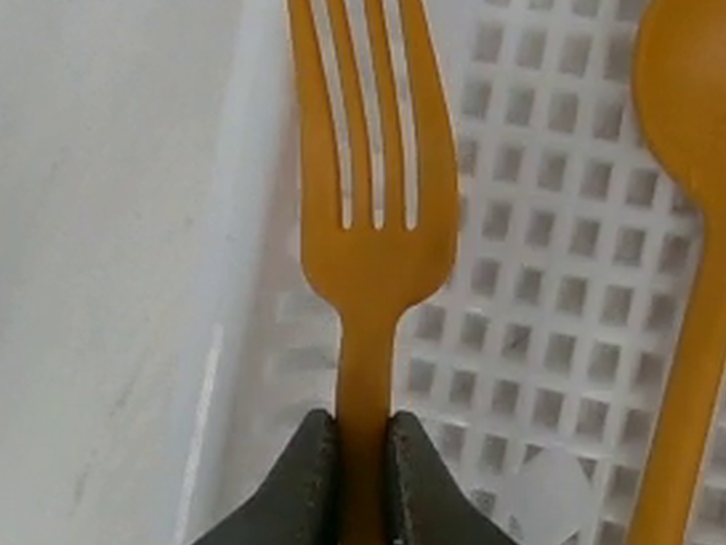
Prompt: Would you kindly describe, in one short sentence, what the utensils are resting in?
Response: They are in a white plastic basket or tray with a grid of square holes in its base.

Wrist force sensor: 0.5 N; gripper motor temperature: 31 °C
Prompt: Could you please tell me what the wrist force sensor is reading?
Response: 0.5 N

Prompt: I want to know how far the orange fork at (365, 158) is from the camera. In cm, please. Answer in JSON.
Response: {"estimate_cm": 13.9}

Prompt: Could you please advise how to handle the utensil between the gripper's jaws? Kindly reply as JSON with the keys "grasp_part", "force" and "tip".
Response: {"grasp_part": "handle", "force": "gentle but firm", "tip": "Lift it straight up so it does not catch on the basket."}

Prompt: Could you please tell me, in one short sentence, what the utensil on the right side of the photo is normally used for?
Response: It is normally used for scooping up and eating food.

